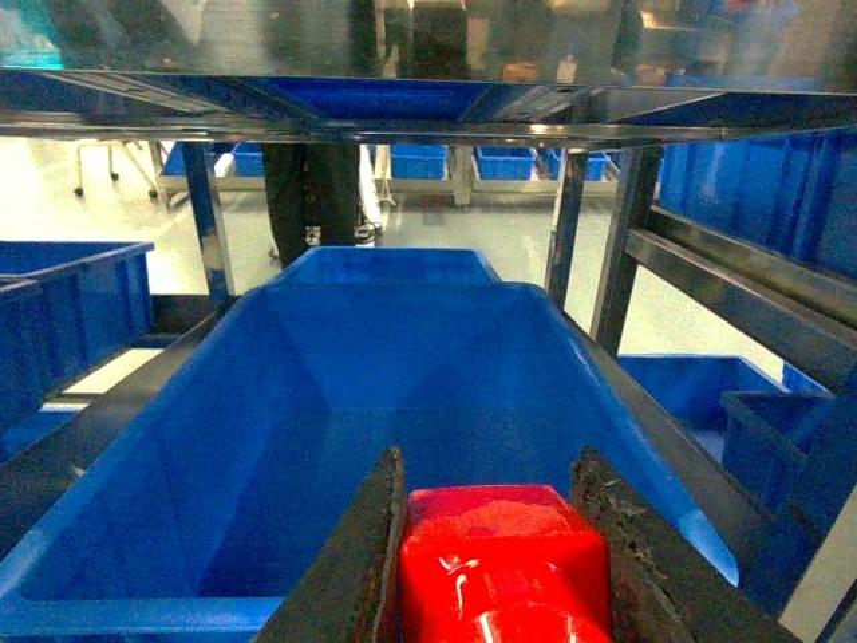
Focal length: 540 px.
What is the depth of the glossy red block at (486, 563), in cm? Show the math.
Physical span ≈ 2.9 cm
Edges: (401, 563), (608, 563)
Span in the image = 608 - 401 = 207 px
Depth = focal length × physical span / span in the image = 540 × 2.9 / 207 = 7.6 cm
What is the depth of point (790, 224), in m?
0.65
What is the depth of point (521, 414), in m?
0.64
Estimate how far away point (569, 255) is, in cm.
103.4
